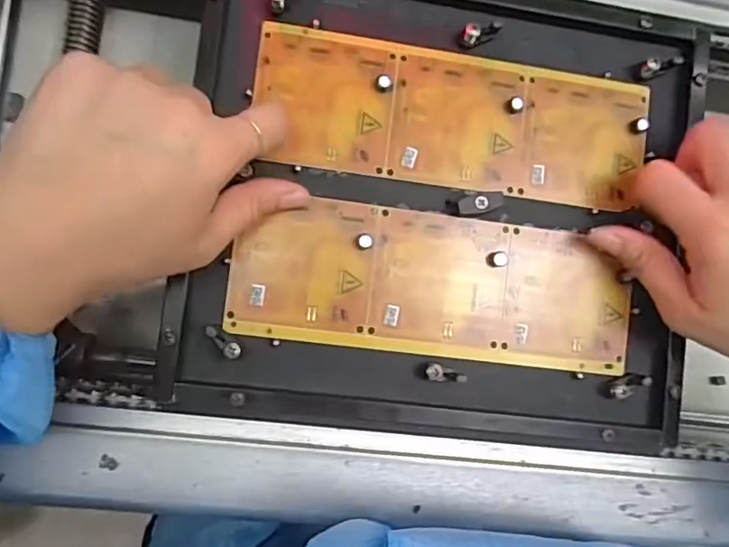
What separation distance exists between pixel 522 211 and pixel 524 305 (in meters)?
0.05

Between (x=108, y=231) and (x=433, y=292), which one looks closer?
(x=108, y=231)

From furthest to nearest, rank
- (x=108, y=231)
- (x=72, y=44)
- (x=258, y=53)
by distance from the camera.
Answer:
(x=72, y=44) > (x=258, y=53) > (x=108, y=231)

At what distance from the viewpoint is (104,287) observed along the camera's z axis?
0.22 meters

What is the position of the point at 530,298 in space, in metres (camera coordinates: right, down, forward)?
(0.089, 0.013, 0.300)

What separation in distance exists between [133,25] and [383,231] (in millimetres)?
244

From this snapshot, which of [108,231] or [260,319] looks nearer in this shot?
[108,231]

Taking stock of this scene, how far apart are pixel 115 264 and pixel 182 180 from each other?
0.04m

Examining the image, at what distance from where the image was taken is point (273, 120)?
0.25 meters

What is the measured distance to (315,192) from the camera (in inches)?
11.35

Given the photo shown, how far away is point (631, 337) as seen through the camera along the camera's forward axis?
1.005 feet

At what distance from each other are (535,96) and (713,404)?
1.249 feet

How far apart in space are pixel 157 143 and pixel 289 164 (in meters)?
0.08

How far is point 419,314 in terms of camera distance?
293 millimetres

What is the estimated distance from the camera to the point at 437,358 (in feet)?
0.96

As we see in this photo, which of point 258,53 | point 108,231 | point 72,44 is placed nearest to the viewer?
point 108,231

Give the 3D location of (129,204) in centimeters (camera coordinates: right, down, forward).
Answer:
(-8.8, -2.6, 21.1)

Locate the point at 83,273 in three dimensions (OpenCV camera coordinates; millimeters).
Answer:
(-104, 0, 208)

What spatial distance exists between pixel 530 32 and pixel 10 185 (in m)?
0.26

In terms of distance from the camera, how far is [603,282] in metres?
0.30

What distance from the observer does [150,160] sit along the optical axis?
211 millimetres

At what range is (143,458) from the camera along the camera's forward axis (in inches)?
10.53
